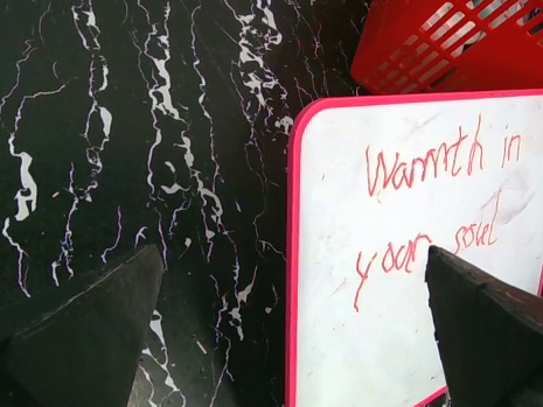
Range to the point at (401, 304)? Reply in plain English. I'd say 35.0 centimeters.
Let me check the distance from the point at (364, 135) to the point at (252, 146). Reply in plain English. Around 18.5 centimeters, point to point.
the point at (405, 58) or the point at (356, 139) nearer to camera
Reply in plain English. Going with the point at (356, 139).
What depth does the camera see the point at (364, 135) at? Reply in plain English. The depth is 28.0 centimeters.
How far from the camera would you say the point at (252, 146) is? Reply in plain English. 44.8 centimeters, roughly.
The point at (513, 266) is less than 20 centimeters from camera, true? Return a boolean. False
What's the 3D distance the point at (401, 304) to the point at (278, 138)? Reply in plain English. I'd say 20.9 centimeters.
